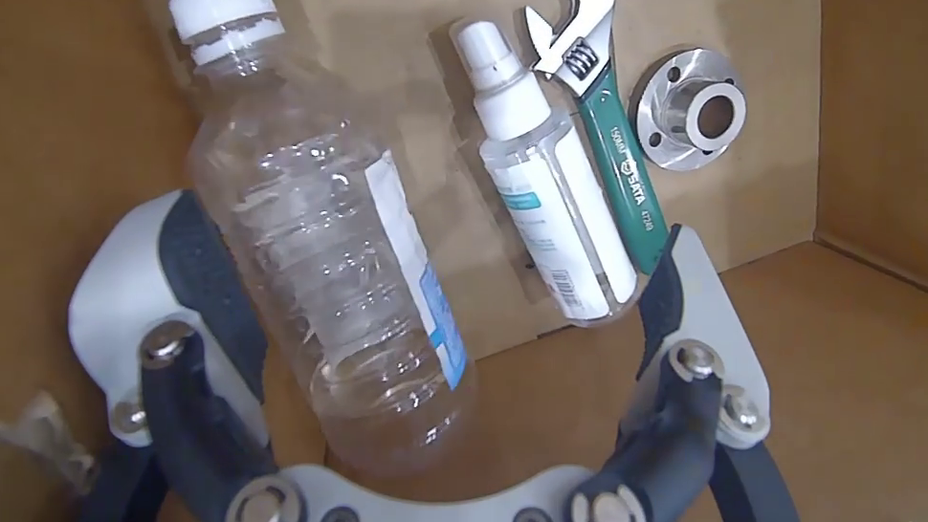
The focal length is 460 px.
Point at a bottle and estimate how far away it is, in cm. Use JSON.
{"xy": [531, 151], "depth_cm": 17.2}
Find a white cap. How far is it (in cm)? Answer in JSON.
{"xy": [209, 4], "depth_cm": 12.8}
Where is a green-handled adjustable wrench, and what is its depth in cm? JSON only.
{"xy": [578, 54], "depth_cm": 18.6}
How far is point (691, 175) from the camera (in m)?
0.223
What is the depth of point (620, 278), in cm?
19.8
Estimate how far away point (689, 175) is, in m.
0.223
